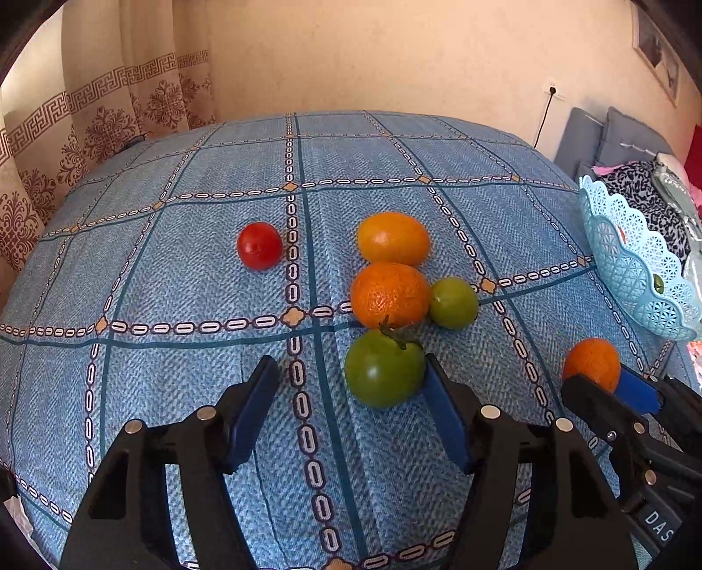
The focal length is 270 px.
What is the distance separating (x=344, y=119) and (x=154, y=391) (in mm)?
418

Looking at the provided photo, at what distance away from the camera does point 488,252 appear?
183 mm

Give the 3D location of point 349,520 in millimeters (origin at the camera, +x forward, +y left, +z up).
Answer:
(81, -1, -95)

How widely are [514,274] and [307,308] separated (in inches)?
5.79

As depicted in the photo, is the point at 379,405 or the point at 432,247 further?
the point at 432,247

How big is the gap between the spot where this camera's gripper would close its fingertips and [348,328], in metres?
0.02

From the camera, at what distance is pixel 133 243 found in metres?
0.16

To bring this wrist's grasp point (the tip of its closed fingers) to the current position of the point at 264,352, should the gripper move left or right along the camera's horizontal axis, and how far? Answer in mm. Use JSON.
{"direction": "left", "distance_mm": 42}

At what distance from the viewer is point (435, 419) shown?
0.09 m

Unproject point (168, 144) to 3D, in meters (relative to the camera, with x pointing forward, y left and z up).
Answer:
(0.294, 0.269, 0.216)

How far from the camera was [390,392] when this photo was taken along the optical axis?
98 millimetres

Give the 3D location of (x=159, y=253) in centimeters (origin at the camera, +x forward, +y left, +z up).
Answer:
(15.9, 13.5, 2.6)

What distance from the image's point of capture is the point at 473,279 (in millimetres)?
166

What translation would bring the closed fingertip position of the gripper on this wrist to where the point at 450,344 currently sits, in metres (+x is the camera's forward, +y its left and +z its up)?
(0.006, -0.055, 0.005)

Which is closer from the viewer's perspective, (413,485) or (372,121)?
(413,485)

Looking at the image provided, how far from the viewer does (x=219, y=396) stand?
11.0 centimetres

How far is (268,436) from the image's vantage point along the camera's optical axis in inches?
4.05

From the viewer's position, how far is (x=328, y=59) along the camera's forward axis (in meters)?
0.71

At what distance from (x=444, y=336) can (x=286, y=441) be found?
97mm

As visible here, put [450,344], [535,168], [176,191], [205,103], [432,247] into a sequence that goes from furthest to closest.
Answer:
[205,103] > [535,168] > [176,191] > [432,247] > [450,344]

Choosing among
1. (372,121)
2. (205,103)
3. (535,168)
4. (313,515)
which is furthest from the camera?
(205,103)

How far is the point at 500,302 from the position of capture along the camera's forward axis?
0.509 ft

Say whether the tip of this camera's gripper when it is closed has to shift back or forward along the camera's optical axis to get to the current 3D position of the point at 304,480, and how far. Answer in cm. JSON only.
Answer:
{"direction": "back", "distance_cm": 3.9}

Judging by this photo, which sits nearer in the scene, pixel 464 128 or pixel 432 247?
pixel 432 247

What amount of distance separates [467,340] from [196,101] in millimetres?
1089

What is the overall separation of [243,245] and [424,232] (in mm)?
107

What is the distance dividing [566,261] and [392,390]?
0.20 m
